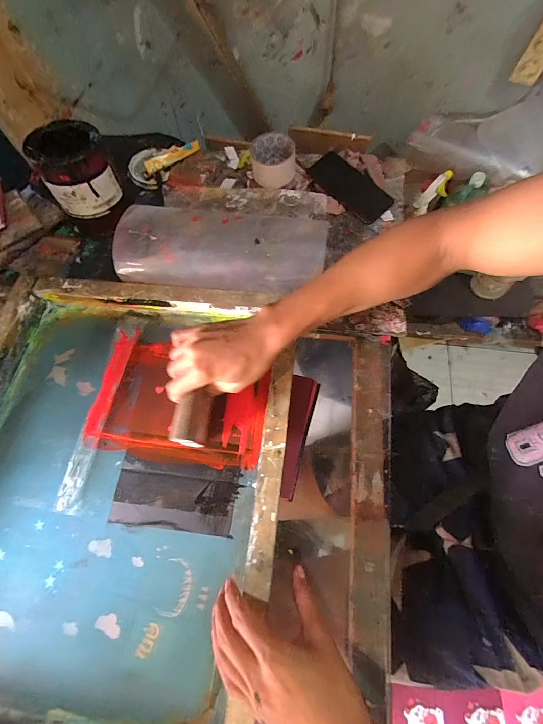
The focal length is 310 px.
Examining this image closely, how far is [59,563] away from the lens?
39.1cm

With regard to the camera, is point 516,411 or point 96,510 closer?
point 516,411

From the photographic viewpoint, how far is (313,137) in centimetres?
60.0

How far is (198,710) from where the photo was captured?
13.07 inches

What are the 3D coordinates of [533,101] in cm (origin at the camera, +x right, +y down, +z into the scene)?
(58.5, -58.2, 67.5)

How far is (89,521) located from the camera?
40.5cm

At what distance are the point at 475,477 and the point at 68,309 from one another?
2.133 ft

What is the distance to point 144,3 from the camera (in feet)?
2.159

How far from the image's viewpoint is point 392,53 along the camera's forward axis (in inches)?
26.50

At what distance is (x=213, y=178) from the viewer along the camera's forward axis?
61.7cm

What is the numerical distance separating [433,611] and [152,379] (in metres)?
0.484

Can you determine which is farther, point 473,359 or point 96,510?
point 473,359

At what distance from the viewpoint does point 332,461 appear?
0.482 meters

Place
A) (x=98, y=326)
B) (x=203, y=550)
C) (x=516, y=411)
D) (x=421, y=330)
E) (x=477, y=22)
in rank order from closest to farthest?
(x=516, y=411) → (x=203, y=550) → (x=98, y=326) → (x=477, y=22) → (x=421, y=330)

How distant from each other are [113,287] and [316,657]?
0.508m

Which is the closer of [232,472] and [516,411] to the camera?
[516,411]

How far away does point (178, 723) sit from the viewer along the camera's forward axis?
1.084 feet

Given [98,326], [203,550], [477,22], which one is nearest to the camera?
[203,550]

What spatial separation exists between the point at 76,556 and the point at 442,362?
113.5 cm

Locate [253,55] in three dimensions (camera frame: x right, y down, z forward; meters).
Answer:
(-0.041, -0.725, 0.723)

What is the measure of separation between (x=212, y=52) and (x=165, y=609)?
3.568 ft

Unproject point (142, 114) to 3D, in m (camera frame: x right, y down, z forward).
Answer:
(-0.382, -0.739, 0.924)

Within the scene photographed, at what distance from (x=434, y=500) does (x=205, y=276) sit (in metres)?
0.455
